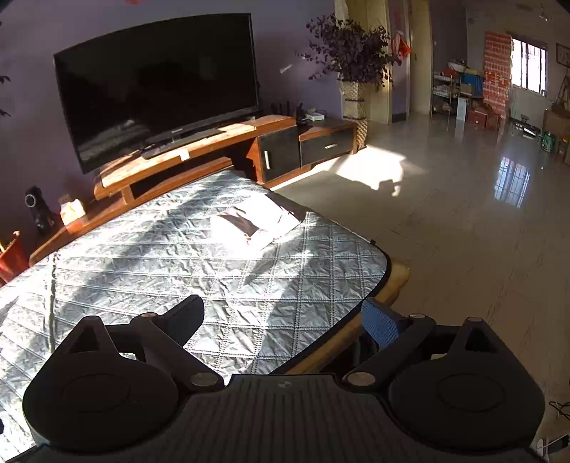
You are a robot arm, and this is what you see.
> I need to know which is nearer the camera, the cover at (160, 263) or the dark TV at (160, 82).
the cover
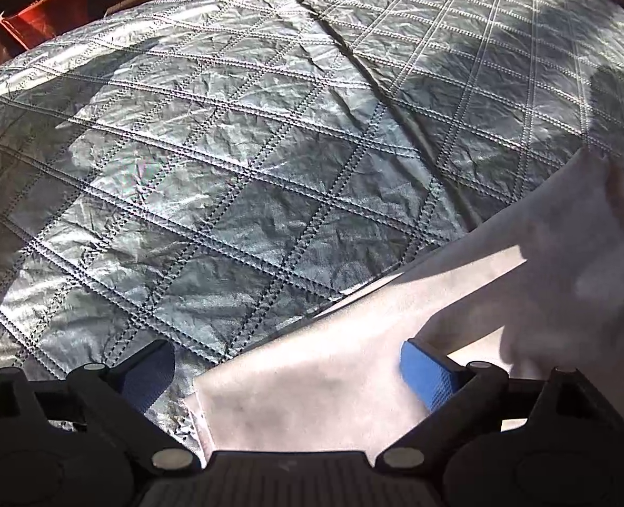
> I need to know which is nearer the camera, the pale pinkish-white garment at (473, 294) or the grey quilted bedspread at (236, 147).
the pale pinkish-white garment
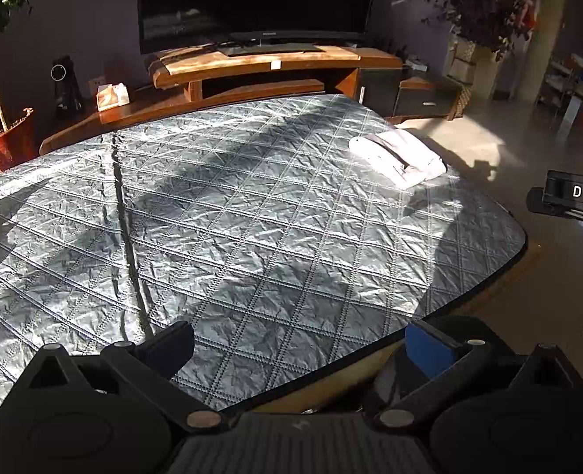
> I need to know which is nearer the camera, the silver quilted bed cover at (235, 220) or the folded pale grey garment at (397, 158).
the silver quilted bed cover
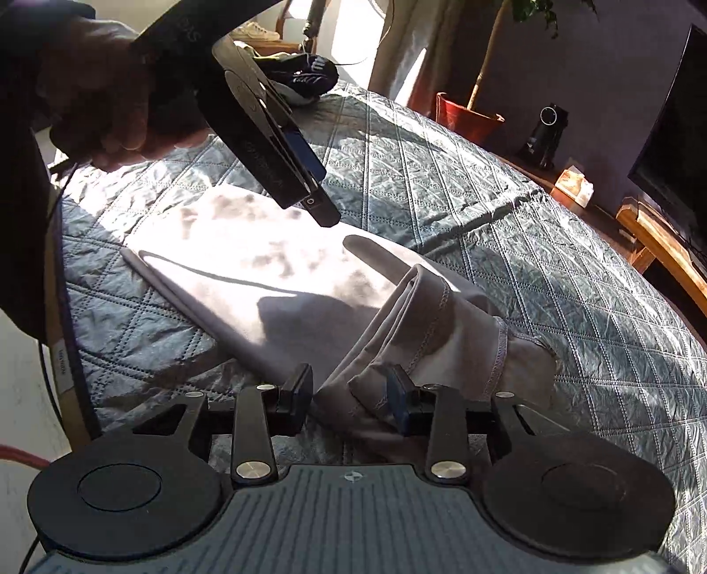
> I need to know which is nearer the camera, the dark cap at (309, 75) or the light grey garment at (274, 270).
the light grey garment
